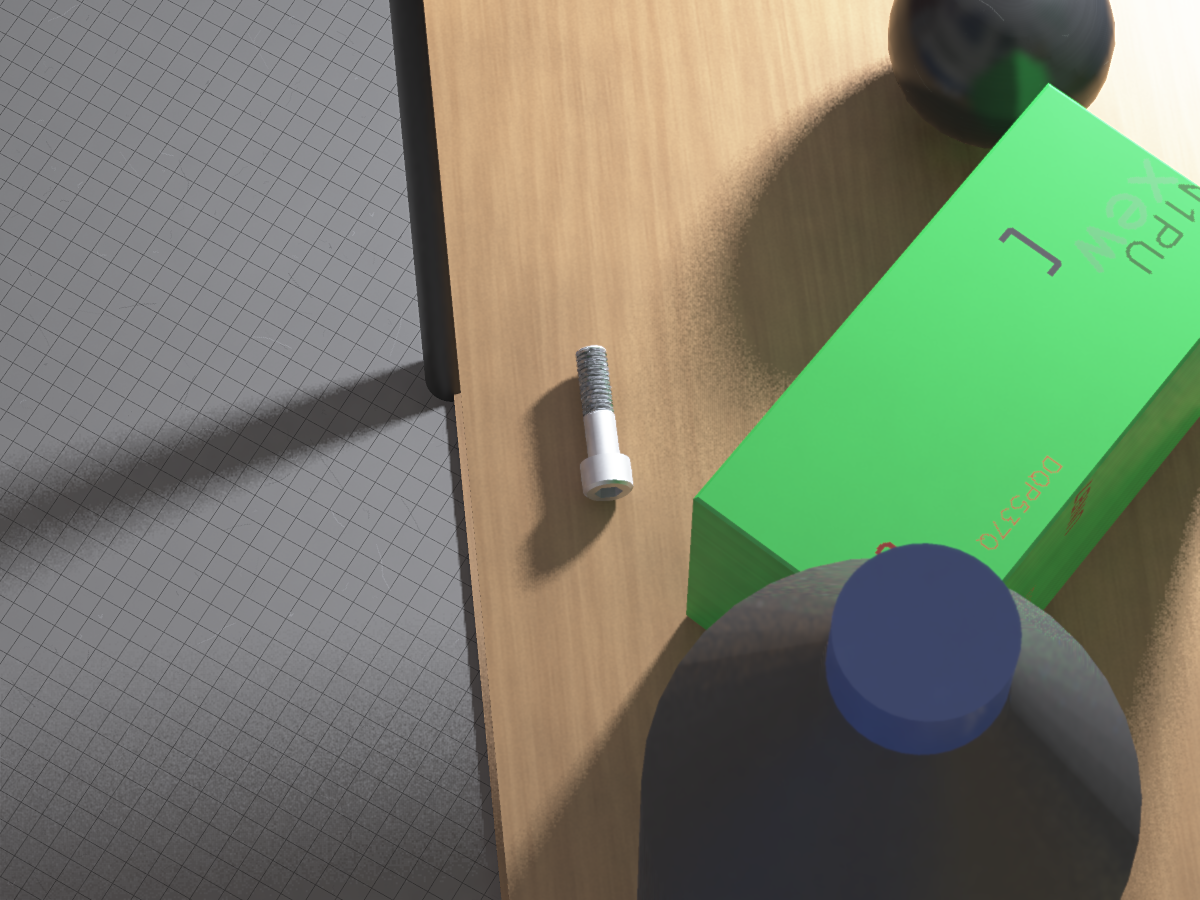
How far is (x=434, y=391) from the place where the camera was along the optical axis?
4.284 ft

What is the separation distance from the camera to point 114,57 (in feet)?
4.464

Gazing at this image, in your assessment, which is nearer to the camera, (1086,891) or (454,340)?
(1086,891)

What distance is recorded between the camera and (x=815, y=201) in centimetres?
99.3

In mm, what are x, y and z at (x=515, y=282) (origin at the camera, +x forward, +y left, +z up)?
(983, 21, 42)

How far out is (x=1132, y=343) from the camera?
89.5 centimetres

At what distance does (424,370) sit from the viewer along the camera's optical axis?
130.3cm

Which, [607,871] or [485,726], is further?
[485,726]

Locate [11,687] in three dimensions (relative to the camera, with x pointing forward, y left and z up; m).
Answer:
(1.268, 0.191, -0.077)

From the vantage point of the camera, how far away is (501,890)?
4.053ft

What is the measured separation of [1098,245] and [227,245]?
19.36 inches

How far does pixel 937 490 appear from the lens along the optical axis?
880 millimetres

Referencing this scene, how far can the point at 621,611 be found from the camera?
948mm

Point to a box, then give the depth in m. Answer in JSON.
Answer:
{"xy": [983, 378], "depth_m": 0.891}

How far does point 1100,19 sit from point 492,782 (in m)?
0.390

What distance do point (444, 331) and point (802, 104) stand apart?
0.279 metres

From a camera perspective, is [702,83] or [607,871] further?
[702,83]

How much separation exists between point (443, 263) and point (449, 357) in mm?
70
